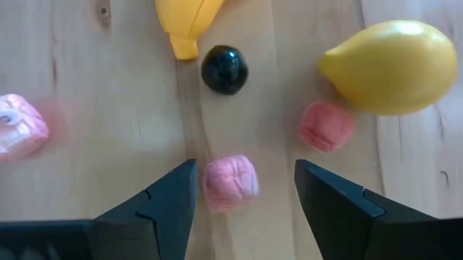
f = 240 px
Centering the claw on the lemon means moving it 5.7 cm right and 4.5 cm up.
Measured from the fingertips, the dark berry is 4.8 cm away.
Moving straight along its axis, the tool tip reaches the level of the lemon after 0.7 cm.
